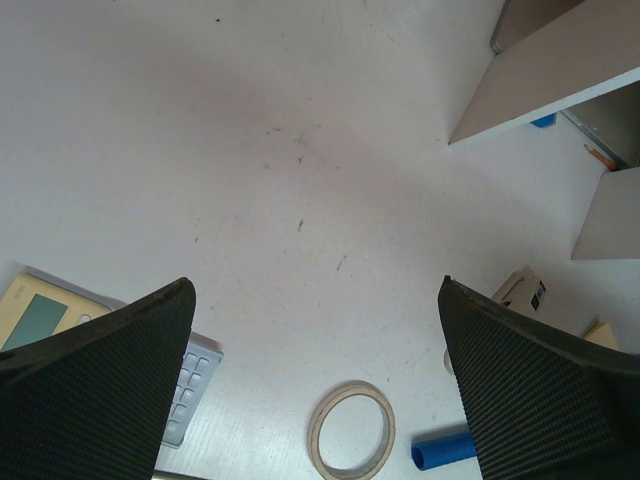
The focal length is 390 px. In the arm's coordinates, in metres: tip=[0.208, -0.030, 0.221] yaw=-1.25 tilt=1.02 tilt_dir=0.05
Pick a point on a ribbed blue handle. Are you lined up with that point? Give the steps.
Ribbed blue handle: pixel (432, 454)
Where the gripper would land if lowered straight down: (218, 280)
Error right in the image: about 0.213 m
Error up in the image: about -0.177 m
Image right, in the arm's axes = (cos(yaw), sin(yaw)) = (cos(-1.25), sin(-1.25)) = (0.315, -0.949)
Image up, in the arm's axes = (-sin(yaw), cos(yaw)) = (0.949, 0.315)
Move = error right * image right + error up * image up = 0.213 * (0.315, -0.949) + (-0.177) * (0.949, 0.315) = (-0.101, -0.258) m
New position = tip + move = (0.208, -0.030) + (-0.101, -0.258) = (0.107, -0.288) m
Distance to move = sqrt((-0.101)^2 + (-0.258)^2) = 0.277 m
Lined up (within 0.02 m)? 0.277 >= 0.02, so no
